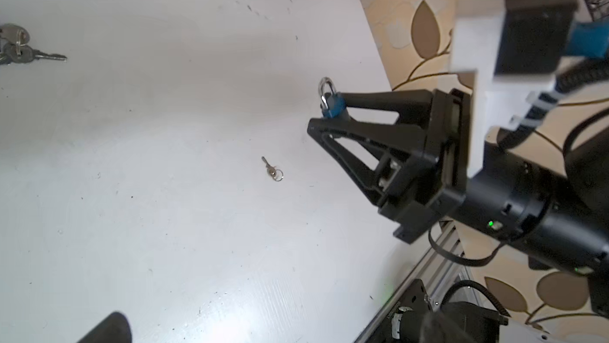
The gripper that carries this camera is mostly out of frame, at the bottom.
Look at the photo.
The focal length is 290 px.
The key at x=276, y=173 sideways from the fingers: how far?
0.3 centimeters to the right.
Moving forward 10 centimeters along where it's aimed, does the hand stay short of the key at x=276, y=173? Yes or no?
Yes.
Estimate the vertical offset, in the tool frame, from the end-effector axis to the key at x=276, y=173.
10.4 centimeters down.
